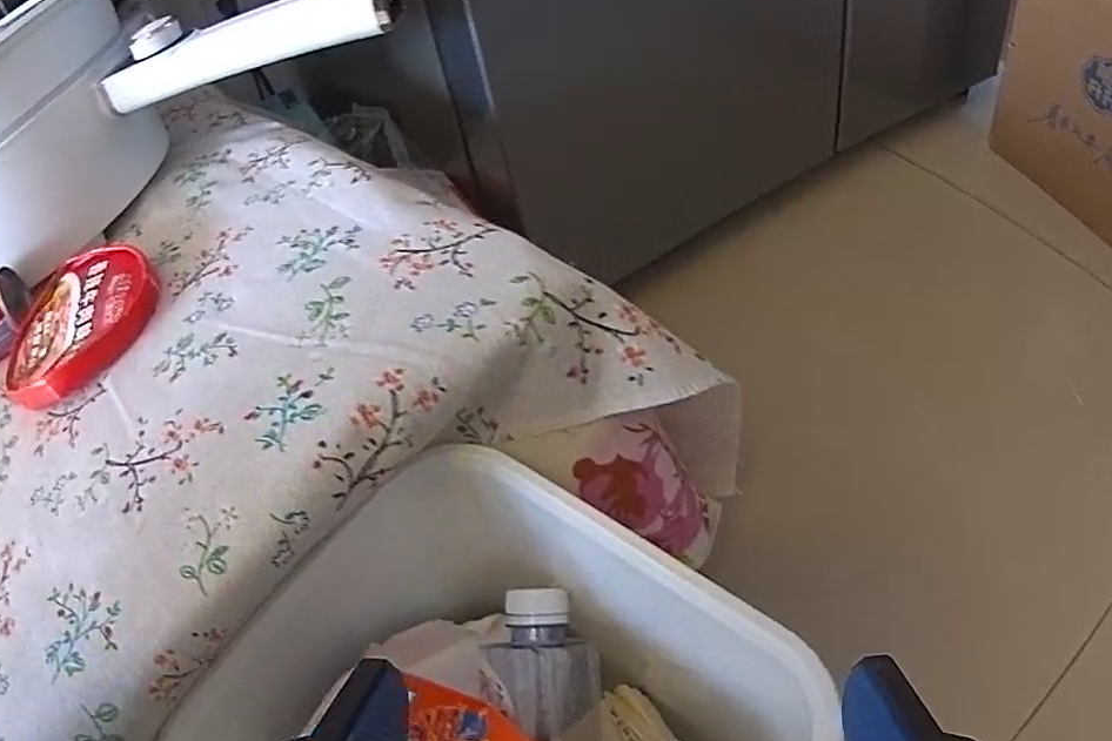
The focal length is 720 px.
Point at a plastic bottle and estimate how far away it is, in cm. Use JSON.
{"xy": [541, 673], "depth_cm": 33.9}
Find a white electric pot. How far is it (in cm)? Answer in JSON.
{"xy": [65, 164], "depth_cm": 32.7}
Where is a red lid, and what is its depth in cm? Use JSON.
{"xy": [96, 302], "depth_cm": 32.3}
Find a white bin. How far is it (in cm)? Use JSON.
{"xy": [462, 525], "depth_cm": 33.8}
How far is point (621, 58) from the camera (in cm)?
49.2
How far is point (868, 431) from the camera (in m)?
0.62
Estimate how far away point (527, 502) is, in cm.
30.9
